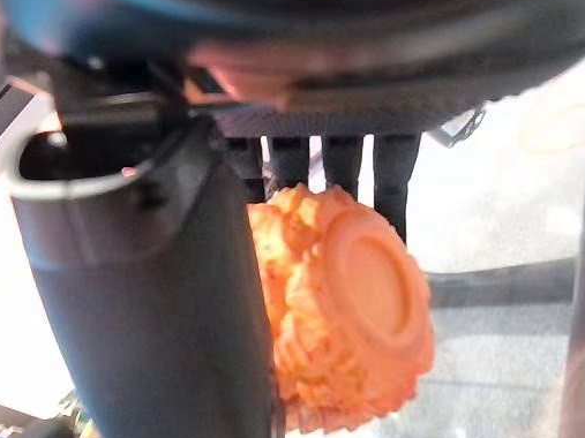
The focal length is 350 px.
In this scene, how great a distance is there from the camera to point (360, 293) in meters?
0.093

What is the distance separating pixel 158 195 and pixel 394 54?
0.035 m

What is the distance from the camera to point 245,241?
60 millimetres

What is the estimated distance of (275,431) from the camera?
2.87 inches

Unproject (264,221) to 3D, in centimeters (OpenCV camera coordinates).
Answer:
(-0.8, 0.1, 9.8)

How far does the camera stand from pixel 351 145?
11.1 cm

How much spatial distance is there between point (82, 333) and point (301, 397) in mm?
54

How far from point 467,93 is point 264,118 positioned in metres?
0.038

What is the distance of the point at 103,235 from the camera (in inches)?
1.69

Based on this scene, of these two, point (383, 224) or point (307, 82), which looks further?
point (383, 224)

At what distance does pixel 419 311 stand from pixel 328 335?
0.040 metres

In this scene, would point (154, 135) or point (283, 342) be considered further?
point (283, 342)

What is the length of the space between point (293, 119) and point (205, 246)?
0.118 ft

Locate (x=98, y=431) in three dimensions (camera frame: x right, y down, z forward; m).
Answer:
(-0.031, 0.034, 0.054)

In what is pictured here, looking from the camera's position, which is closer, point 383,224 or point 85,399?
point 85,399

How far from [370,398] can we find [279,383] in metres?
0.025

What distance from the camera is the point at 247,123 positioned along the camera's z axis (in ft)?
0.248

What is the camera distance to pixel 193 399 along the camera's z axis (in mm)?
54

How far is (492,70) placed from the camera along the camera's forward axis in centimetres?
4.8

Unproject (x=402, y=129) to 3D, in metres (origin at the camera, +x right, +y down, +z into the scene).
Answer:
(0.024, -0.020, 0.077)

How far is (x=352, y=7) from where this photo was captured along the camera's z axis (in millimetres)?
41
